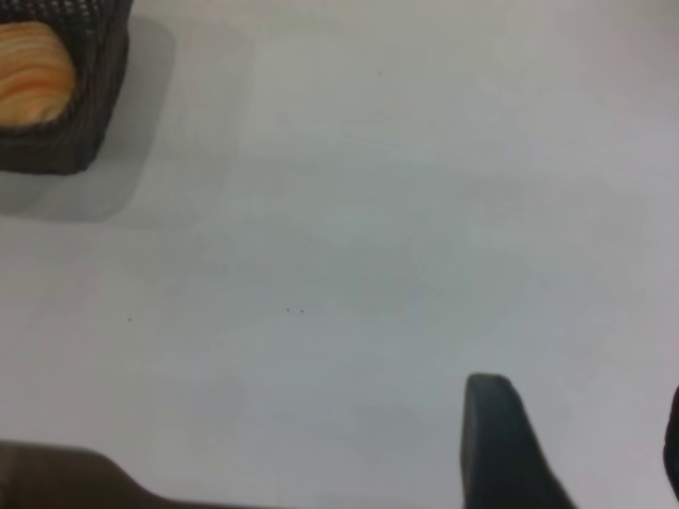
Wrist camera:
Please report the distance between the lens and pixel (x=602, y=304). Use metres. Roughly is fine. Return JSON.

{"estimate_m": 0.46}

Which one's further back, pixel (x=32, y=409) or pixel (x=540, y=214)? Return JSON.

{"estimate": "pixel (x=540, y=214)"}

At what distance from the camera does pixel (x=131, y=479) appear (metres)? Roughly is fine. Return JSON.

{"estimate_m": 0.40}

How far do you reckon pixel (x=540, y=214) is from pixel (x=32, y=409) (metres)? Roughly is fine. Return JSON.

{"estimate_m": 0.38}

